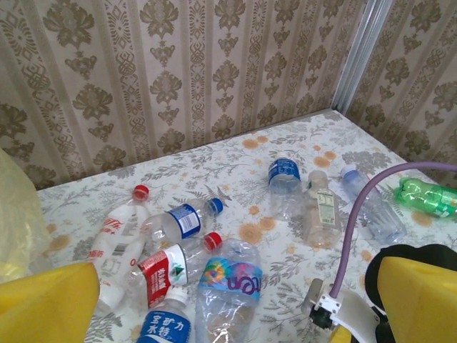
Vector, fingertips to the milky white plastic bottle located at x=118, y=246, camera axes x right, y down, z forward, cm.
(-18.5, 8.6, 35.6)
